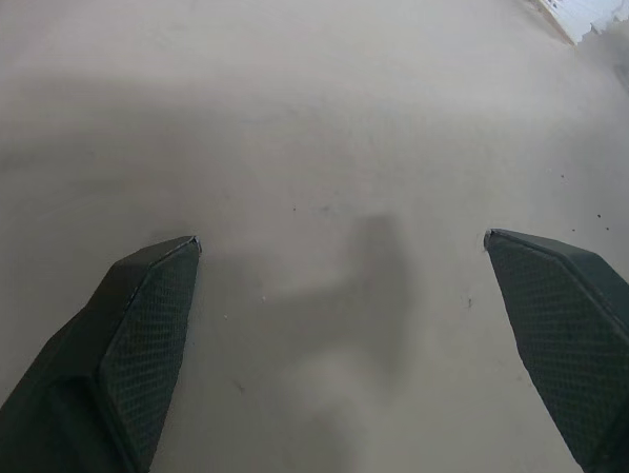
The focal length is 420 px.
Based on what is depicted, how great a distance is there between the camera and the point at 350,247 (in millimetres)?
125

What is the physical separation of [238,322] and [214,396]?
18mm

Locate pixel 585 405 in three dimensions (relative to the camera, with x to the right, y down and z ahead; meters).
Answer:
(0.044, 0.027, 0.066)

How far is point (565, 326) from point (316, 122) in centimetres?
10.4

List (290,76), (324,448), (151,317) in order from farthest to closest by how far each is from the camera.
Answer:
(290,76), (324,448), (151,317)

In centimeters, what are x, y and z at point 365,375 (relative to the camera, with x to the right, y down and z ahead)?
(1.3, 3.6, 10.7)

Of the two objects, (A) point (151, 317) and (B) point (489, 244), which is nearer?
(A) point (151, 317)

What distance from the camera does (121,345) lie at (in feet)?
0.202

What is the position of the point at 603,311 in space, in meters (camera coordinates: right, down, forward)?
(0.044, 0.011, 0.063)

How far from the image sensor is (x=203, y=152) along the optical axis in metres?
0.120

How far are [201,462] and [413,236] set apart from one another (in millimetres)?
93

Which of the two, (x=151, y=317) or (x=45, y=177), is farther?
(x=45, y=177)

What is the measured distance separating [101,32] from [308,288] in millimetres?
101

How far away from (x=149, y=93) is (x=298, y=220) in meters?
0.059

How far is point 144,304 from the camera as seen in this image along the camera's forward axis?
7.0 centimetres

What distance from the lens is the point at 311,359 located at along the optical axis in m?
0.103

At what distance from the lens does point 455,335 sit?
4.89 inches

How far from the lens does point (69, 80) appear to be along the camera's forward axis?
0.112 metres

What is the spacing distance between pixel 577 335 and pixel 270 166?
0.091 m

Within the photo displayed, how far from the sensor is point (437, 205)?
154 millimetres

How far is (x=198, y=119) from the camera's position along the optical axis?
12.5cm

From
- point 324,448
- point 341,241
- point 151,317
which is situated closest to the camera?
point 151,317

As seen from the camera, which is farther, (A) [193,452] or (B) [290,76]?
(B) [290,76]
